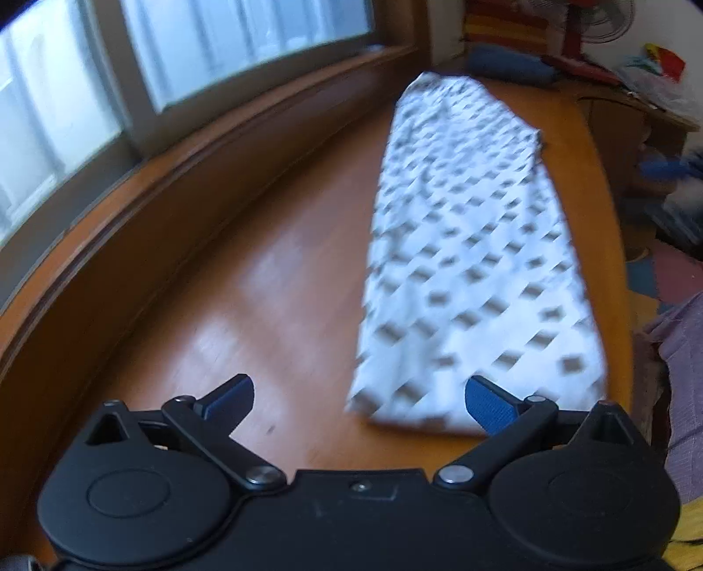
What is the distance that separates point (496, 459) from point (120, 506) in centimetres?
7.9

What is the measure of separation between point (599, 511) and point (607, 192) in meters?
0.446

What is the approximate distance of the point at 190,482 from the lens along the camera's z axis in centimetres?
4.9

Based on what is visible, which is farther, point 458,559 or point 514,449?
point 514,449

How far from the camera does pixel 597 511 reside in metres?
0.038

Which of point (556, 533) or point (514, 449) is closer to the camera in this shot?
point (556, 533)

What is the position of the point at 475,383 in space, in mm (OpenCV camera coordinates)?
(48, 35, 126)

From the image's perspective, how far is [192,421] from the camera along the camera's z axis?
75 mm

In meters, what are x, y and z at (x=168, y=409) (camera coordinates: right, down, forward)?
(-0.056, 0.032, 0.079)

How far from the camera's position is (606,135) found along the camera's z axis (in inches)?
33.55

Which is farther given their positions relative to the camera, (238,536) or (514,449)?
(514,449)

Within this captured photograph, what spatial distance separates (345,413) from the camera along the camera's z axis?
0.219 meters

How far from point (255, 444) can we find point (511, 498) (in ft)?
0.686

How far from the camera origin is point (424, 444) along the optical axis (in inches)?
7.79

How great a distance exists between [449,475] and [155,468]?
0.060 metres

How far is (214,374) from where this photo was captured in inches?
10.16

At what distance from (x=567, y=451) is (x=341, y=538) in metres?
0.052

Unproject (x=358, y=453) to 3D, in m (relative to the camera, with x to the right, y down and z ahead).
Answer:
(-0.001, 0.103, 0.200)

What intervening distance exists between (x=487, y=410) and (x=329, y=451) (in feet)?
0.429

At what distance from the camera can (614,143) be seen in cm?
86.8

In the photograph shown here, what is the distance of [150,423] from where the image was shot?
76 mm
